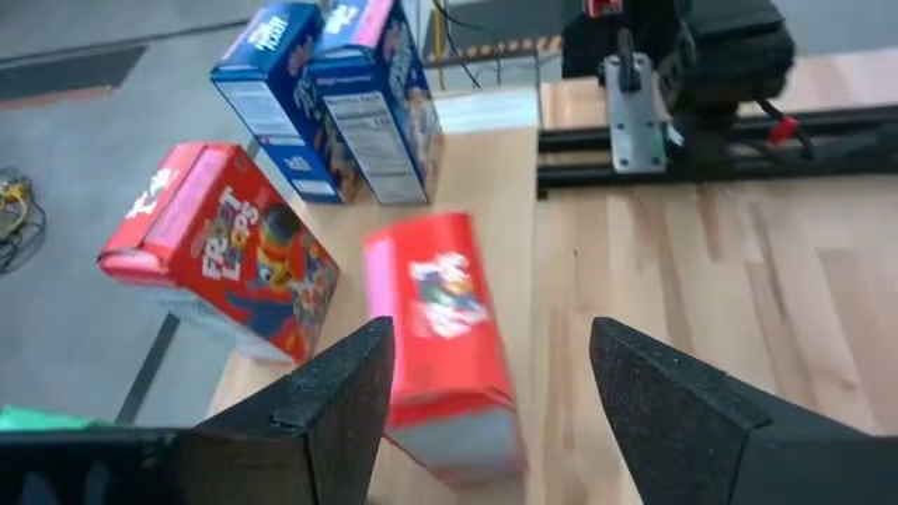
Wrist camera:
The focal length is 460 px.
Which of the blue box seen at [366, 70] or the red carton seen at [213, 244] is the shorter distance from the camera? the red carton
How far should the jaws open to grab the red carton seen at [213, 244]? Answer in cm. 7.9 centimetres
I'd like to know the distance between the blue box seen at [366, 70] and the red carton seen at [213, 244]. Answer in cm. 11.8 centimetres
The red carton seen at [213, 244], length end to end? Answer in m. 0.123 metres
